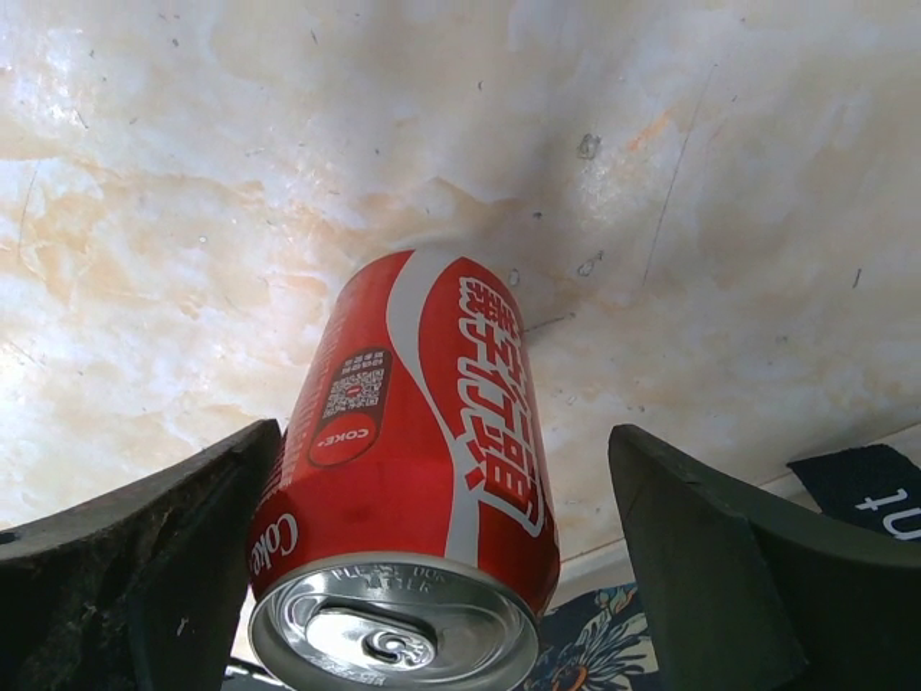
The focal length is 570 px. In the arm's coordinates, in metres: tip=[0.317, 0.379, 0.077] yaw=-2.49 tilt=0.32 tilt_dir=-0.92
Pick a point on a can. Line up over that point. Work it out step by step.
Can: pixel (405, 554)
Going straight down, the gripper lands at: (446, 426)
Gap right in the image: about -0.006 m
Gap up in the image: about 0.018 m (as if seen from straight overhead; perspective puts the point's pixel below the landing spot)
Image right, in the arm's axes = (cos(yaw), sin(yaw)) = (cos(-2.49), sin(-2.49)) = (-0.795, -0.606)
Image up, in the arm's axes = (-sin(yaw), cos(yaw)) = (0.606, -0.795)
Move = gap right * image right + gap up * image up = -0.006 * (-0.795, -0.606) + 0.018 * (0.606, -0.795) = (0.016, -0.011) m
Goal = tip + move = (0.317, 0.379) + (0.016, -0.011) = (0.333, 0.368) m
Length of the move = sqrt(0.016^2 + (-0.011)^2) = 0.019 m
Already lined up (within 0.02 m)? 0.019 < 0.02, so yes
